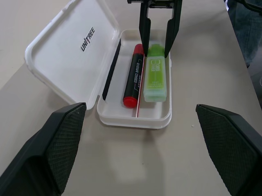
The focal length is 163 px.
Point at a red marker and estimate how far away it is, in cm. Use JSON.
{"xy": [134, 75], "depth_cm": 22.6}
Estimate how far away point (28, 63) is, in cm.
14.2
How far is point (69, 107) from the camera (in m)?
0.09
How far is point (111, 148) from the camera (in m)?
0.18
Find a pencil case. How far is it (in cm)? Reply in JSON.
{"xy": [73, 49], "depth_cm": 19.6}
